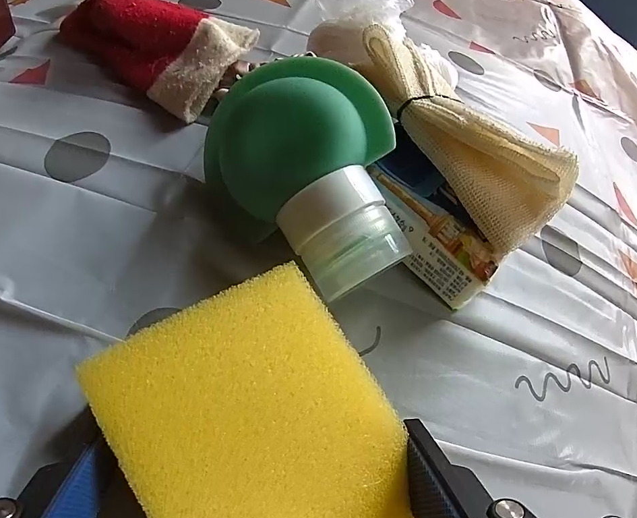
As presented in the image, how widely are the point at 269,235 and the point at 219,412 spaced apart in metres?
0.08

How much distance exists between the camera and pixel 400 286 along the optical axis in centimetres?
15.8

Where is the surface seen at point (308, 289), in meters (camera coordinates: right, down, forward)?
(-0.003, 0.008, 0.116)

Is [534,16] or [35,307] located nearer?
[35,307]

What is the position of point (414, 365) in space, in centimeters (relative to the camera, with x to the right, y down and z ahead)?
(3.5, 3.7, 14.2)

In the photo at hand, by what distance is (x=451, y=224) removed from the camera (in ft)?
0.48

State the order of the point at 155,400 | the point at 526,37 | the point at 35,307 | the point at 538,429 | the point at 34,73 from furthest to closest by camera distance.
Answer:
the point at 526,37 → the point at 34,73 → the point at 538,429 → the point at 35,307 → the point at 155,400

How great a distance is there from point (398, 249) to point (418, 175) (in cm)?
4.4

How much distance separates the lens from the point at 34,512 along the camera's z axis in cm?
5.6

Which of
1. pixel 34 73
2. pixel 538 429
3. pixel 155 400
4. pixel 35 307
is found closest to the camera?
pixel 155 400

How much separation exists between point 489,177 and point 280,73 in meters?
0.08

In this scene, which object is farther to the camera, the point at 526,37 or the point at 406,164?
the point at 526,37

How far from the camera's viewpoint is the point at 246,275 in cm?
14.3

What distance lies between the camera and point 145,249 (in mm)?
139

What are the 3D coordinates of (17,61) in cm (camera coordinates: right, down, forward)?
(-17.5, -13.1, 18.4)

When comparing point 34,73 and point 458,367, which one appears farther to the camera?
point 34,73

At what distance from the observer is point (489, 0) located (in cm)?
37.7

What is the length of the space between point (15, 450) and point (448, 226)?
165 mm

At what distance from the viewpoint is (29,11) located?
223mm

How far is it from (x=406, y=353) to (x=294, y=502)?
0.07 meters

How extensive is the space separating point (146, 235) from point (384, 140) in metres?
0.09

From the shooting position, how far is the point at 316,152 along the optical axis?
0.13 meters

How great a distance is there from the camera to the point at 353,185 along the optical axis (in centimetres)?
12.7
